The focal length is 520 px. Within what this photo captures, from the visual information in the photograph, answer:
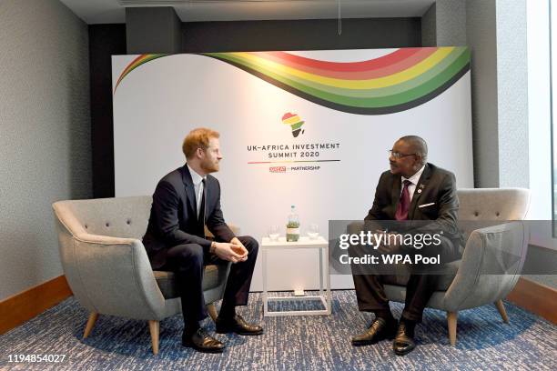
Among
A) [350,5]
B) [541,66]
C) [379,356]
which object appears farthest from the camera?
[350,5]

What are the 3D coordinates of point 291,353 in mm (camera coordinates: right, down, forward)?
(74, 945, 2918)

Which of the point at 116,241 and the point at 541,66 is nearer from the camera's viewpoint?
the point at 116,241

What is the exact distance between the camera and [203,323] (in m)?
3.57

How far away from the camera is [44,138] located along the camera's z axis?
4258mm

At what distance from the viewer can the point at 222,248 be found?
10.2 ft

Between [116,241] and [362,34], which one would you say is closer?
[116,241]

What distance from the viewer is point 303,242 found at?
383 centimetres

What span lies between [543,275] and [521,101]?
1.43 meters

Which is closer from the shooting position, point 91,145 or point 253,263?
point 253,263

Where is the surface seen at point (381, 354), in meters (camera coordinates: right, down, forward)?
(0.57, 0.94, 2.88)

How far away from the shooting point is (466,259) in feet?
9.39

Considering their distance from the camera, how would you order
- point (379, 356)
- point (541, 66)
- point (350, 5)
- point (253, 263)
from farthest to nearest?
point (350, 5) → point (541, 66) → point (253, 263) → point (379, 356)

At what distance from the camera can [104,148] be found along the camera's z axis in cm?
525

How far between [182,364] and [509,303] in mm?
2594

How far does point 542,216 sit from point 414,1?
228cm

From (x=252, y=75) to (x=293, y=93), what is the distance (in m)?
0.39

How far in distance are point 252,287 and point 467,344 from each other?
2044 mm

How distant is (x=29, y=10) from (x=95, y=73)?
1239 millimetres

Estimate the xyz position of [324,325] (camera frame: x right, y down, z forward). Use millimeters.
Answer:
(309, 938, 3480)

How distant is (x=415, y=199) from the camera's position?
10.6ft

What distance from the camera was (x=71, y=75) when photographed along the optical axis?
485cm

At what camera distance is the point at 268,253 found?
4.63 meters
